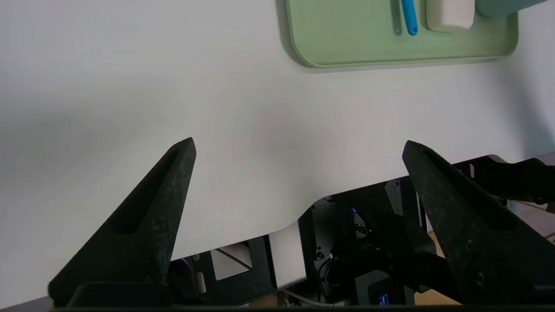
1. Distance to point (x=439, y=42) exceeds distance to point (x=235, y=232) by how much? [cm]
roughly 8.9 centimeters
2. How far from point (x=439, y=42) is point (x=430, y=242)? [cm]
roughly 26.9 centimeters
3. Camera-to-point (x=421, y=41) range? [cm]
roughly 35.9 centimeters
